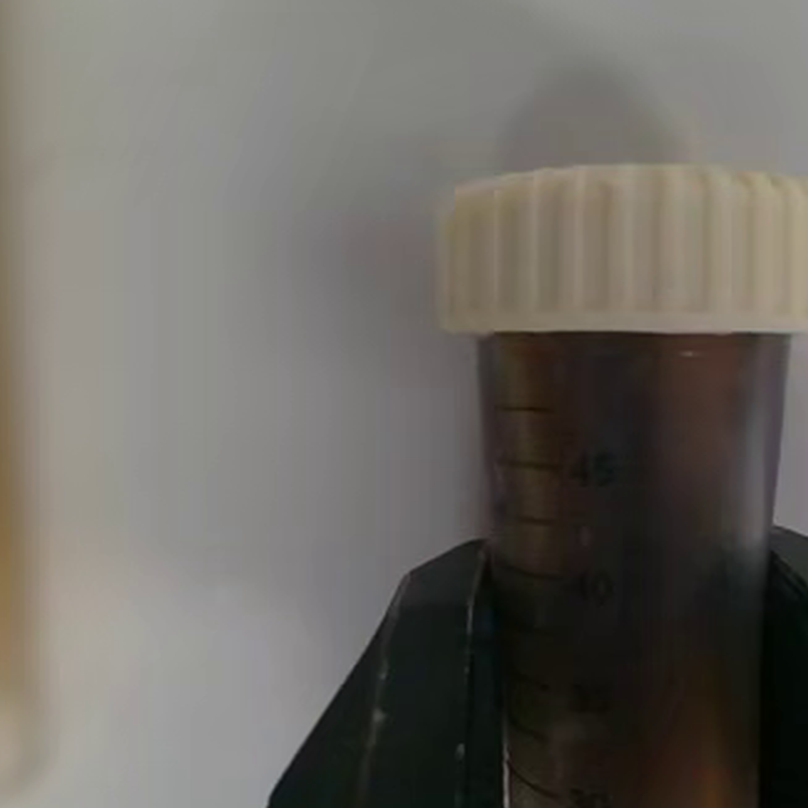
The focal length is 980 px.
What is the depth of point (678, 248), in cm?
7.2
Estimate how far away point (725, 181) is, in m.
0.07
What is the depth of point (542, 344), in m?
0.08
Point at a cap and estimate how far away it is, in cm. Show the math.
Location: (673, 250)
Endpoints: (638, 166), (638, 329)
Size in pixels = 329 - 166 = 163 px
Actual size ~ 1.2 cm
Distance from the camera = focal length * actual size / size in pixels = 980 * 1.2 / 163 = 7.2 cm
